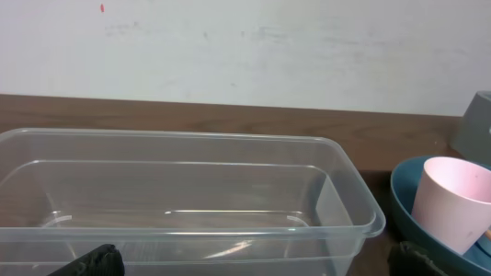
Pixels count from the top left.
The separation between the fingertips and the pink cup measures 0.25 m.
